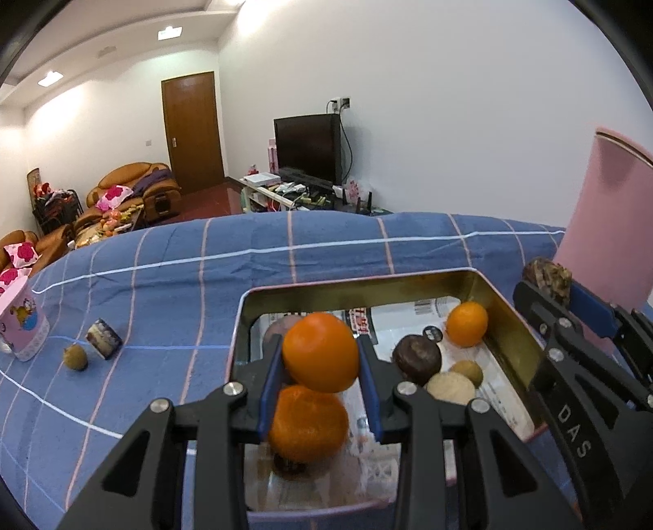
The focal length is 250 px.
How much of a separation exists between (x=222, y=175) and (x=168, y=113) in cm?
152.9

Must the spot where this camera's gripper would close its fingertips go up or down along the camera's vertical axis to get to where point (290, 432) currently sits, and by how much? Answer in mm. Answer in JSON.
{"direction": "down", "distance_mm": 40}

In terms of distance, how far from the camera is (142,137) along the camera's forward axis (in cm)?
268.0

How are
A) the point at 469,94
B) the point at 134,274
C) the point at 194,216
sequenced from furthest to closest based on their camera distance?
the point at 194,216 → the point at 469,94 → the point at 134,274

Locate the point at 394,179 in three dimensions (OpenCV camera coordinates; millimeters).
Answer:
(403, -535, 1224)

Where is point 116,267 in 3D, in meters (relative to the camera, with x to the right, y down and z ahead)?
(-0.240, -0.014, 0.224)

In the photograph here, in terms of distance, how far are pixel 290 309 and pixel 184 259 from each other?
0.407 feet

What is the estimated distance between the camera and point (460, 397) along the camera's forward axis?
0.115 m

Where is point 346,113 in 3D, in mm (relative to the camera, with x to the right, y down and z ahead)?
(167, -1023, 1297)

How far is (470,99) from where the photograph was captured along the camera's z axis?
0.687 metres

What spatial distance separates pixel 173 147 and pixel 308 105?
2.818 meters

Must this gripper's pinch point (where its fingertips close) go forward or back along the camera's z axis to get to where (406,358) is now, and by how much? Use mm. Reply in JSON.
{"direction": "forward", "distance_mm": 21}

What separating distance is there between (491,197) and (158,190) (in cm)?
321.2

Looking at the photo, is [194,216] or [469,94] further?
[194,216]

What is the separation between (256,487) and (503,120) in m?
1.168

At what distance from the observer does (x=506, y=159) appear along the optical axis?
69.0 cm

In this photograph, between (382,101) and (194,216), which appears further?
(194,216)

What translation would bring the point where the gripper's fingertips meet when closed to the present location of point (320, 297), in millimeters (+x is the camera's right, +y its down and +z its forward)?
(1, -21, 64)

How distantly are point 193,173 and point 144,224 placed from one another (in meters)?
2.139

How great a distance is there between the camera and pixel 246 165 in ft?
9.864

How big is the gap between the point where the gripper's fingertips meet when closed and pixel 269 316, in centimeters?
7.8

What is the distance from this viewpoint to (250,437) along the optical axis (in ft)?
0.209

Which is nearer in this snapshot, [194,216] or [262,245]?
[262,245]

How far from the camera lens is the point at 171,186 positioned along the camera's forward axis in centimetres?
253.3

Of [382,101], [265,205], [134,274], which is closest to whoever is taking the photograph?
[134,274]

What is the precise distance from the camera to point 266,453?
121 mm

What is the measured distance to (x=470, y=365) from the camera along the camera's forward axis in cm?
13.8
